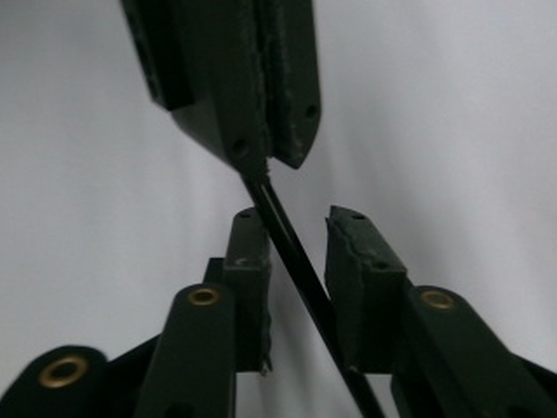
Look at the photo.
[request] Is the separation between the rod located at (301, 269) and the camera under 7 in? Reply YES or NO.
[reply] YES
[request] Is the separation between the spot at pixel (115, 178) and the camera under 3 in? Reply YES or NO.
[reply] NO
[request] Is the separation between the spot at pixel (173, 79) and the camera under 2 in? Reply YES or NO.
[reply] NO
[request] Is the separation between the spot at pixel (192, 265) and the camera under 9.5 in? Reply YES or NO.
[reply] YES
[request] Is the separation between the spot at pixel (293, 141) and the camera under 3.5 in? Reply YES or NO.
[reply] YES
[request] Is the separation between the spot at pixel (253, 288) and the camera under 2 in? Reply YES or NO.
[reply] NO
